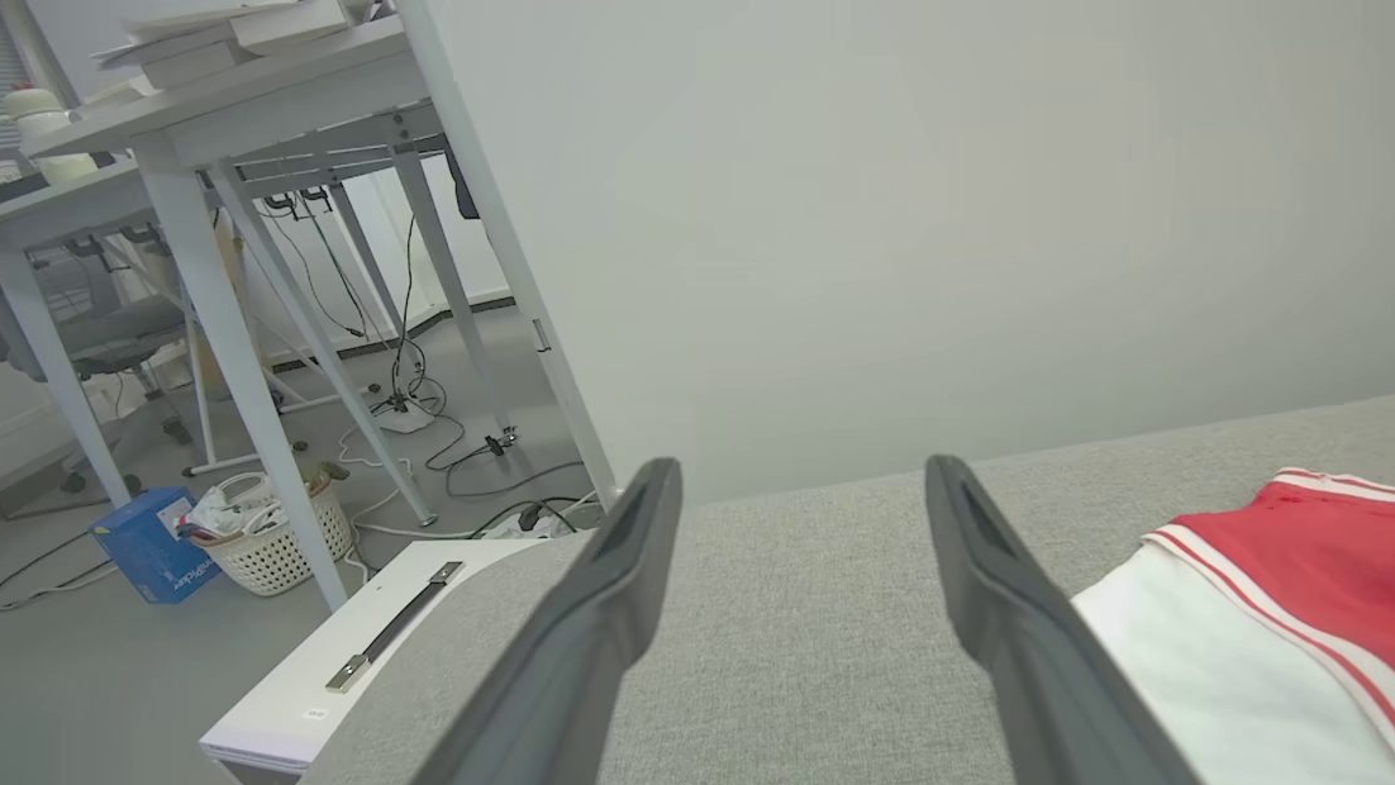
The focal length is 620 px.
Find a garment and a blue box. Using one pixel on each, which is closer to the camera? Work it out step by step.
Garment: pixel (1342, 624), depth ≈ 23.0 cm
Blue box: pixel (166, 565), depth ≈ 117.9 cm
Depths: 23.0 < 117.9
Closer to the camera: garment
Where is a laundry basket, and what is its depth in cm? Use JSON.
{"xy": [262, 561], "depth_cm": 111.7}
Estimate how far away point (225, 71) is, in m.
0.609
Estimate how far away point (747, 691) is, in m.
0.279
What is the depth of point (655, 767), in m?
0.257
